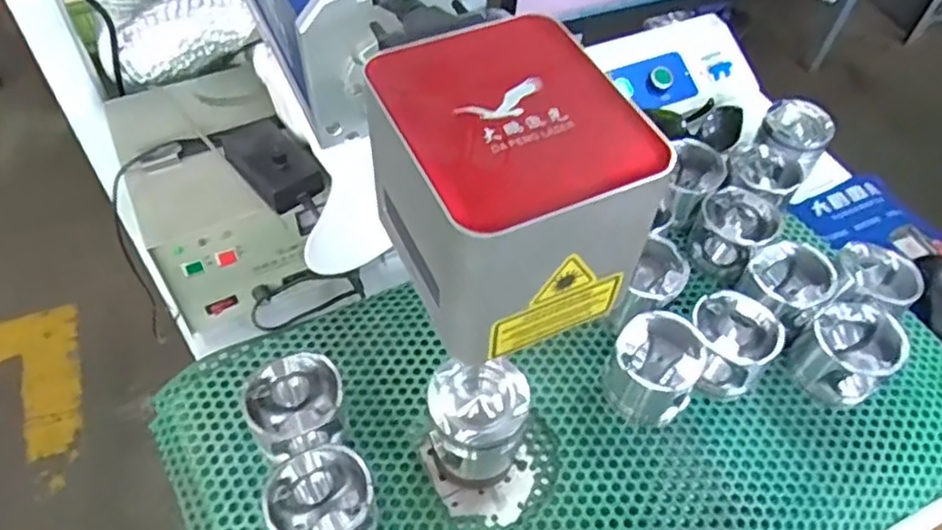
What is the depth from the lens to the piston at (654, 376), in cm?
64.0
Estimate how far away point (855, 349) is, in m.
0.634
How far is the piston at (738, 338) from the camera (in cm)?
66.7
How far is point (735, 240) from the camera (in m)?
0.724
